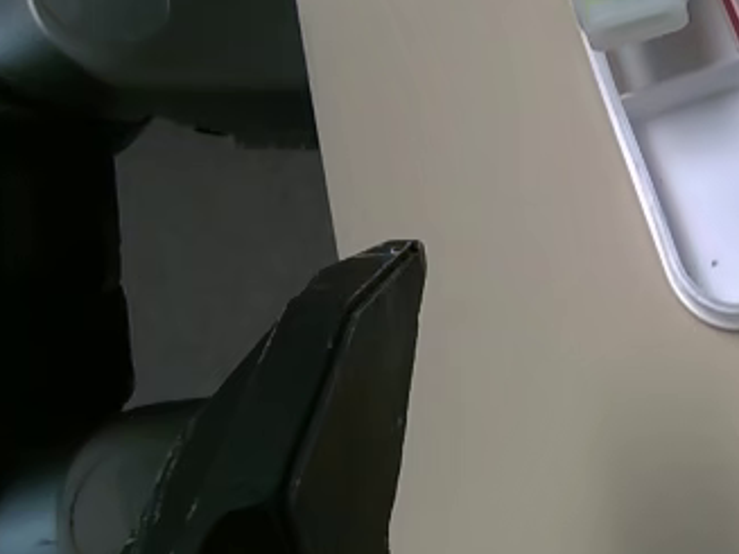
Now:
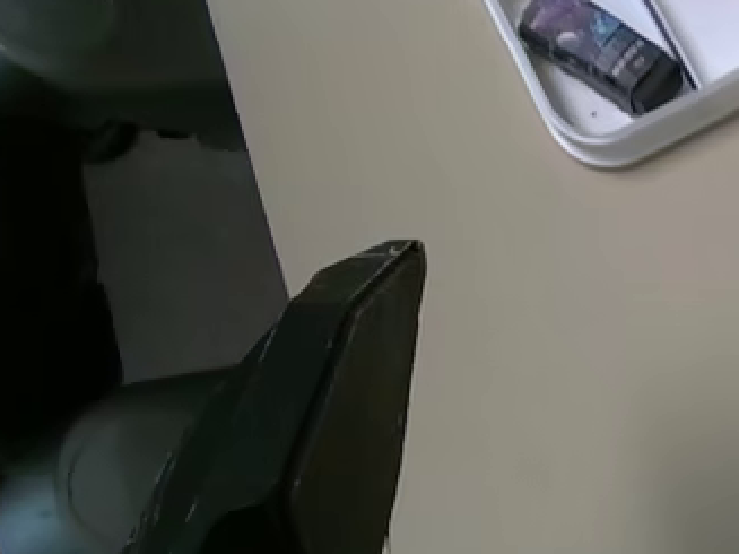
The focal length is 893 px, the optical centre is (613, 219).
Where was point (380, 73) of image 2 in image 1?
[489, 179]
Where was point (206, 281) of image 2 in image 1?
[198, 244]
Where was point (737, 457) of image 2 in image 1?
out of view
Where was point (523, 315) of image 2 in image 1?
[620, 476]
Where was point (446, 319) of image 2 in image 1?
[536, 467]
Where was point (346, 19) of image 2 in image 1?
[458, 111]
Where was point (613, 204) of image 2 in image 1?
[729, 369]
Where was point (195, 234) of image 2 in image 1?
[192, 193]
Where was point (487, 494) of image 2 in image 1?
out of view
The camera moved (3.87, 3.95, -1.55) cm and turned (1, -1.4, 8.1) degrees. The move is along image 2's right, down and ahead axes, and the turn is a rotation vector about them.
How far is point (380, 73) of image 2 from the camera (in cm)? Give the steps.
Same point in image 1: (489, 179)
Lens distortion: small
Without the rotation = (489, 179) rotated by (-1, 1.4, -8.1) degrees = (508, 211)
Shift in y = 211 - 73 = 138 px
Pixels from centre = 211 - 219 = -8 px
Depth = (focal length × move down - pixels from centre × move ahead) / shift = (893 × 3.95 - (-8) × (-1.55)) / 138 = (3527.35 - 12.4) / 138 = 3514.95 / 138 = 25.5 cm
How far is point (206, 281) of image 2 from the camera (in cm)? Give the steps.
Same point in image 1: (198, 244)
Lens distortion: small
Without the rotation = (198, 244) rotated by (-1, 1.4, -8.1) degrees = (232, 315)
Shift in y = 315 - 281 = 34 px
Pixels from centre = 315 - 219 = 96 px
Depth = (focal length × move down - pixels from centre × move ahead) / shift = (893 × 3.95 - 96 × (-1.55)) / 34 = (3527.35 - (-148.8)) / 34 = 3676.15 / 34 = 108.1 cm
